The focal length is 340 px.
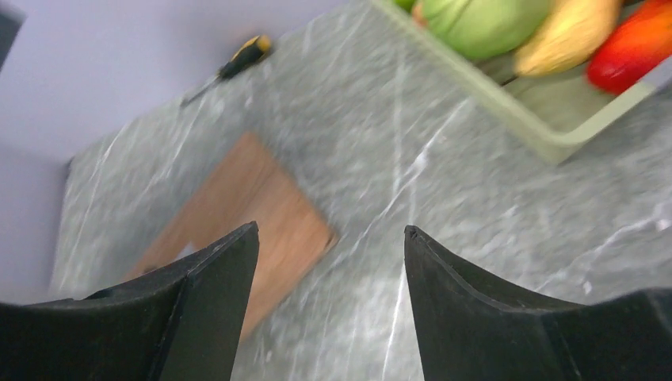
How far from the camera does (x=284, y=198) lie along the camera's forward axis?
431 mm

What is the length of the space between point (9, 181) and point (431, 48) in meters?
0.86

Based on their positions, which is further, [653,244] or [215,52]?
[215,52]

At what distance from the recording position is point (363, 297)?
36.2 centimetres

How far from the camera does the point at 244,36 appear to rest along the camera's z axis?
20.86 inches

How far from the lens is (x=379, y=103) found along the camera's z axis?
1.368ft

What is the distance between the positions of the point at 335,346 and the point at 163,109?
0.52 m

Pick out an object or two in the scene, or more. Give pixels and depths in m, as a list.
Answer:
- green cabbage (475, 19): 0.259 m

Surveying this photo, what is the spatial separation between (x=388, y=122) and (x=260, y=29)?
0.27 metres

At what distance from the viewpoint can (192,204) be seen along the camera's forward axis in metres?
0.51

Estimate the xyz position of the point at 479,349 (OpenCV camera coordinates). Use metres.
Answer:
(0.027, 0.032, 0.067)

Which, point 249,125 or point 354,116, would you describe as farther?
point 249,125

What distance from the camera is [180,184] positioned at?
1.806 feet

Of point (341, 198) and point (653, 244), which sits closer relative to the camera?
point (653, 244)

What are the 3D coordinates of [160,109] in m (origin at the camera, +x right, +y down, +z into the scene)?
(-0.339, -0.148, 0.637)

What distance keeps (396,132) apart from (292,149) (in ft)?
0.48

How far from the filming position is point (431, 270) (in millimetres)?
101

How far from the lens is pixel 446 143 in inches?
14.35
